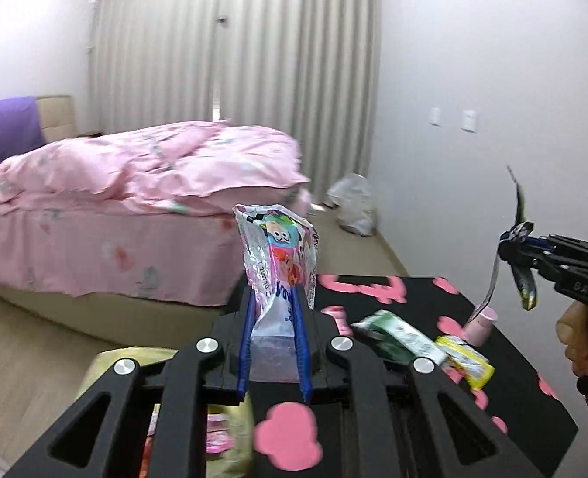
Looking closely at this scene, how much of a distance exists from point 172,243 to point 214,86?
1.962 m

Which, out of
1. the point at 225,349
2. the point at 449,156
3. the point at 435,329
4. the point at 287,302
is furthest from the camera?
the point at 449,156

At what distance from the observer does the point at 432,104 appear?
1180 millimetres

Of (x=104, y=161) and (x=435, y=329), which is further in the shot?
(x=104, y=161)

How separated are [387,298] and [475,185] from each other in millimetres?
756

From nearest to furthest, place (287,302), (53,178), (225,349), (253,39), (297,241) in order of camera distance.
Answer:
(225,349)
(287,302)
(297,241)
(53,178)
(253,39)

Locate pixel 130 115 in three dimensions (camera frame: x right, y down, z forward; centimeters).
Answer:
(-154.6, -119.0, 202.1)

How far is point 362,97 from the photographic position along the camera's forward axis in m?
2.079

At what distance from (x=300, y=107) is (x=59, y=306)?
219.9 cm

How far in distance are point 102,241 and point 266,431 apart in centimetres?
64.3

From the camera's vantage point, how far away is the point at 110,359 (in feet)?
0.905

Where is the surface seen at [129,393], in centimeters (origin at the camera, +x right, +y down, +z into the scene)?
(-4.2, 4.1, 5.1)

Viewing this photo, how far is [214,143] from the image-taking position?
112.3 cm

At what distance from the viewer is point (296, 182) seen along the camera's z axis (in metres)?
0.528

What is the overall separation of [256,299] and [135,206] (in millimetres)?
594

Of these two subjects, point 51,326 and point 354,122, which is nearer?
point 51,326

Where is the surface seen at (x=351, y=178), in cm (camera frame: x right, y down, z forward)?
(45.6, -47.2, 205.2)

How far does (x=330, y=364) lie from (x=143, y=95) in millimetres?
2716

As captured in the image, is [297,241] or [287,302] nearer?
[287,302]

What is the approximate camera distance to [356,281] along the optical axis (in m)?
0.579

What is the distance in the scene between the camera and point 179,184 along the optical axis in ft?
1.894

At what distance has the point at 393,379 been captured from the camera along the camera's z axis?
0.069m

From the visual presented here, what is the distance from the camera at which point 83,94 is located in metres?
1.755
